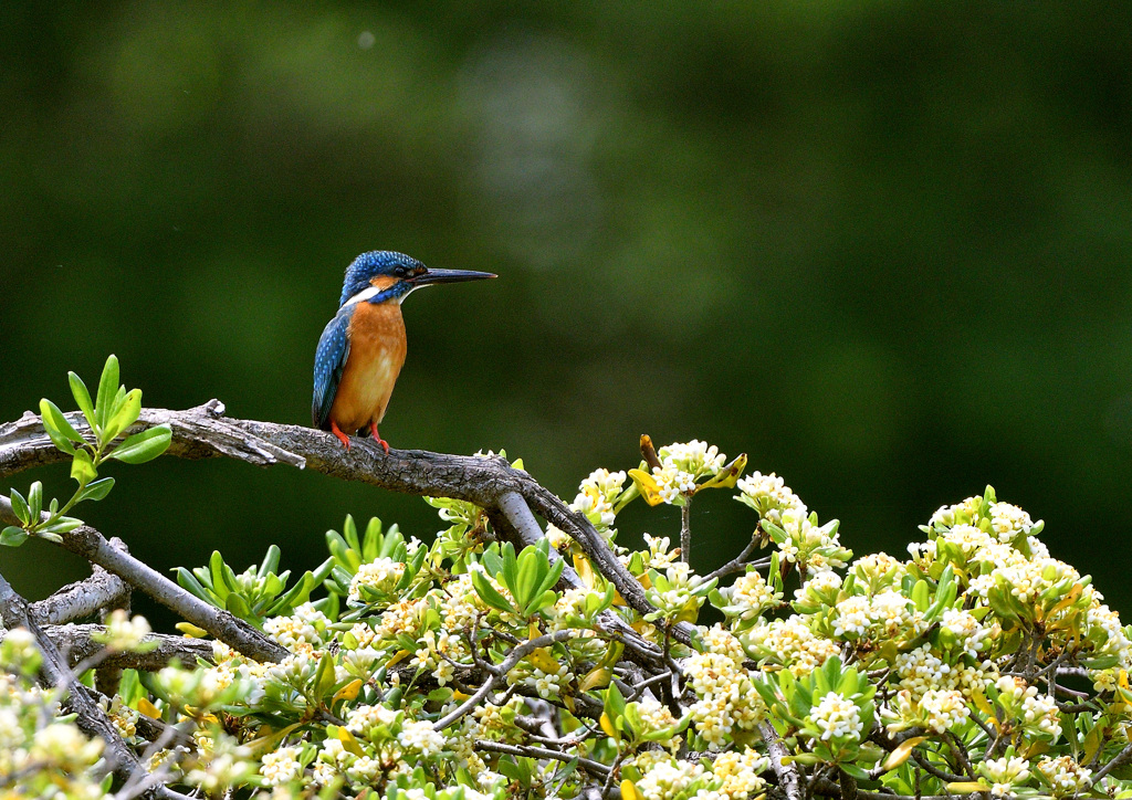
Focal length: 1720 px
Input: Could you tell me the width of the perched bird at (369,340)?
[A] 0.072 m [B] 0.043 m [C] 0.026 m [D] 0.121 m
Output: [B]
